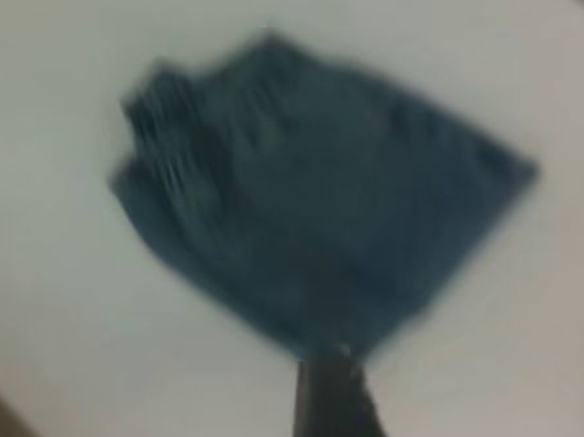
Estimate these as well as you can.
The width of the pants seen at [327, 214] is 28.4 cm.
The z-distance from the camera to the pants seen at [327, 214] is 60.8 cm.
